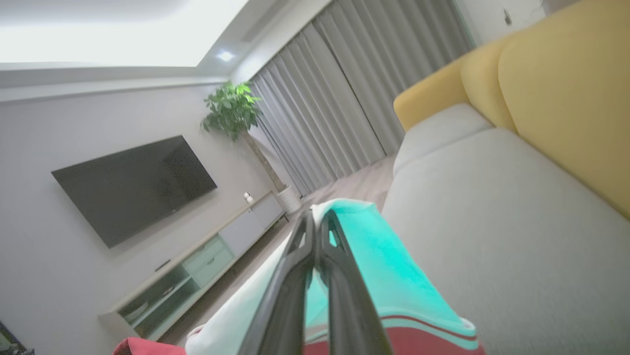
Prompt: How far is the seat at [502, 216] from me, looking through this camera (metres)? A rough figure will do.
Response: 0.54m

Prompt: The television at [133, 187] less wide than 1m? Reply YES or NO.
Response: YES

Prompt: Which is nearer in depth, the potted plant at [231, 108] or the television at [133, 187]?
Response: The television

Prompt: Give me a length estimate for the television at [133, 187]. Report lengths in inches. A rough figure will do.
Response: 48in

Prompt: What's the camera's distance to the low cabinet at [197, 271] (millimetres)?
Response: 2125mm

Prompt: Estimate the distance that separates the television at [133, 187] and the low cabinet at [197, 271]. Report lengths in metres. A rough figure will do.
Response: 0.99m

